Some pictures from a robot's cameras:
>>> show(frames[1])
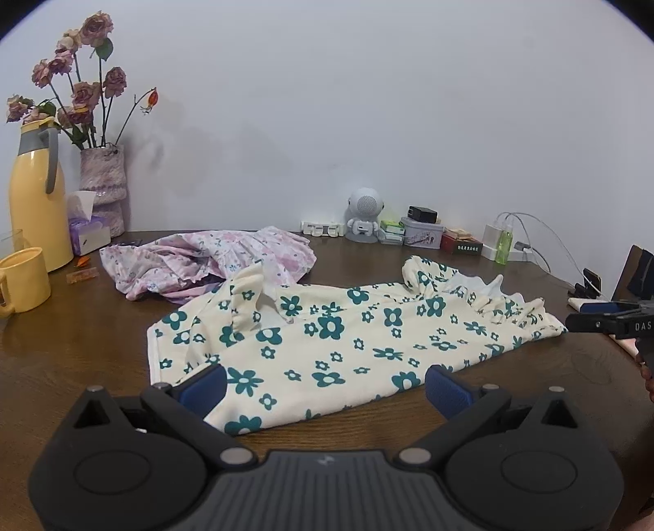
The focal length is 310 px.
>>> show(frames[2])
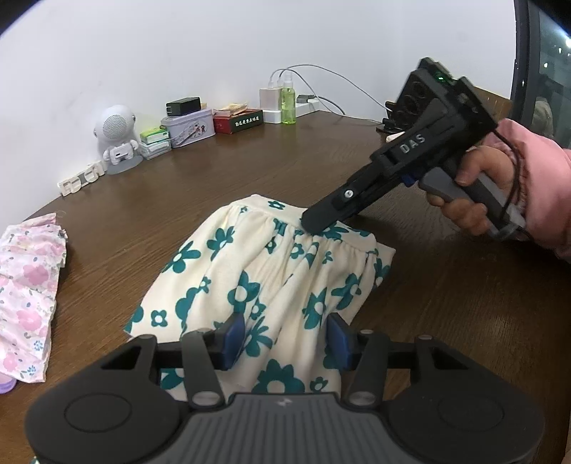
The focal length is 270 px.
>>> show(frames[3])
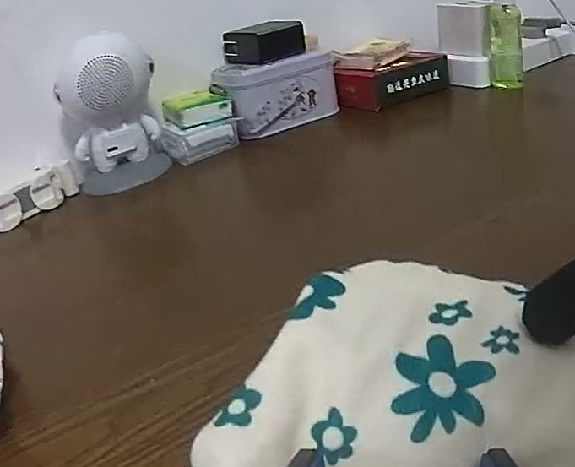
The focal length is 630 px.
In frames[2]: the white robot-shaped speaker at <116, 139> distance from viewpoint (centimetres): 39.6
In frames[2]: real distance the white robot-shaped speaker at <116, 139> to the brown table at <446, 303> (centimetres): 56.5
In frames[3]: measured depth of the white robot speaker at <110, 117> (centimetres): 51.9
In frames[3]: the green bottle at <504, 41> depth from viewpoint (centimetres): 59.6
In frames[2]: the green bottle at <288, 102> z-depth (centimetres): 54.8
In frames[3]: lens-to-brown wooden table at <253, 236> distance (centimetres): 39.9
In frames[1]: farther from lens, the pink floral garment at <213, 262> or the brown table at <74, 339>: pink floral garment
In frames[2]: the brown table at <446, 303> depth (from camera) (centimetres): 18.7
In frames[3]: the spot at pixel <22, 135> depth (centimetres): 54.1
